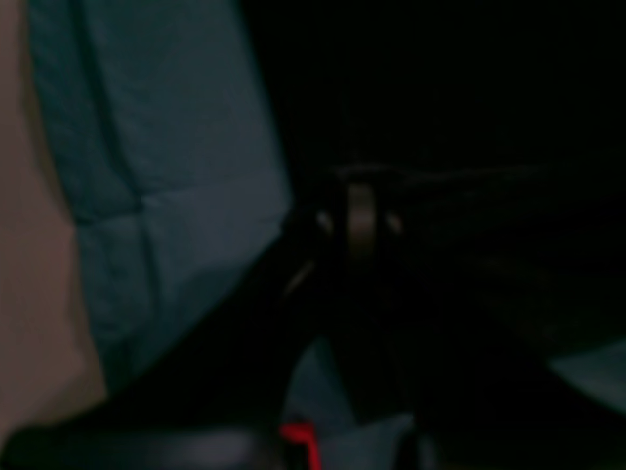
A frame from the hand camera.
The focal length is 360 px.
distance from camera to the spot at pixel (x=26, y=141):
7.1 inches.
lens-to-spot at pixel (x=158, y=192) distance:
6.8 inches.
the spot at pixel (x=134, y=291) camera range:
6.9 inches.
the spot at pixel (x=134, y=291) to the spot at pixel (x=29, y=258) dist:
2.1 inches.
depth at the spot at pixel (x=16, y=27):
7.0 inches.
